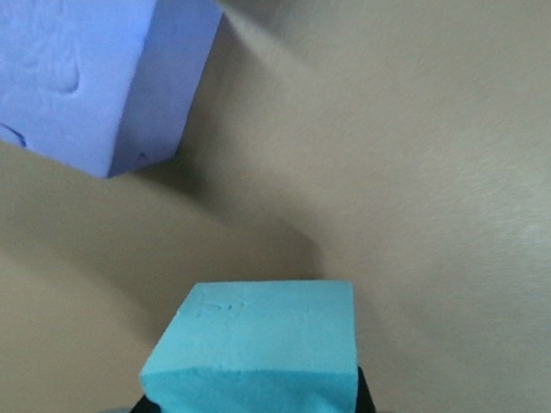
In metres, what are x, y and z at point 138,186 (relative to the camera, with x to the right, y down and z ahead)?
(-0.058, -0.008, 0.192)

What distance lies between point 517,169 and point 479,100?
3.1cm

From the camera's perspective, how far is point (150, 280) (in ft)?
0.659

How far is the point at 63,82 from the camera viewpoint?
12.5 centimetres

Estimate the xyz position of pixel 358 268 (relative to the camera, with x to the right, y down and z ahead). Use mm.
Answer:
(36, 27, 188)

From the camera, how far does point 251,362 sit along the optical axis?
4.72 inches

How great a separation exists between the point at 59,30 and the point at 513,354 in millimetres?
209

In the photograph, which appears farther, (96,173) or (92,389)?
(92,389)

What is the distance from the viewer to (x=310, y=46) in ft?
0.561

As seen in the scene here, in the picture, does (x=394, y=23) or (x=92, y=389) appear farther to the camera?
(x=92, y=389)

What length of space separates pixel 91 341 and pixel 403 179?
0.163 m

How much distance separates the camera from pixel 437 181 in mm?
176

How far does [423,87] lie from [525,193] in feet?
0.194

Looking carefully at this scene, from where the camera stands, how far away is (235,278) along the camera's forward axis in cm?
19.6

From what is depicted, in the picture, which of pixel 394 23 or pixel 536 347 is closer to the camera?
pixel 394 23

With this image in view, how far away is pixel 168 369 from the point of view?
4.72 inches

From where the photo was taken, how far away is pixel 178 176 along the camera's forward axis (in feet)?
0.619

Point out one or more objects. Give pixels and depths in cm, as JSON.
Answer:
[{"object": "held blue cube", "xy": [252, 401], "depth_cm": 11.9}]
